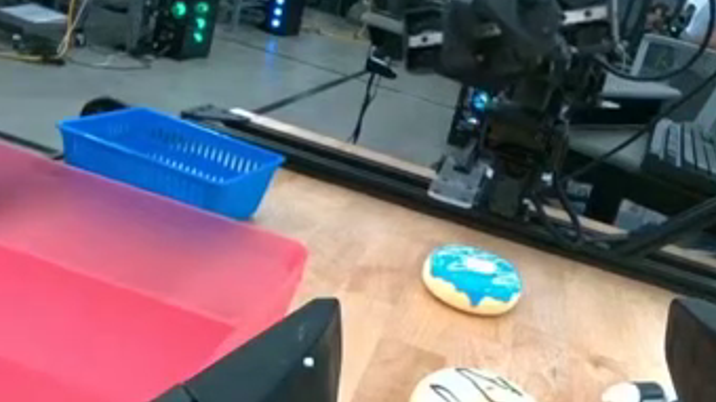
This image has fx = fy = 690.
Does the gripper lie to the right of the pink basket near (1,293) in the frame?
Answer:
Yes
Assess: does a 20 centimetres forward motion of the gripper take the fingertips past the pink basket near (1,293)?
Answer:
No
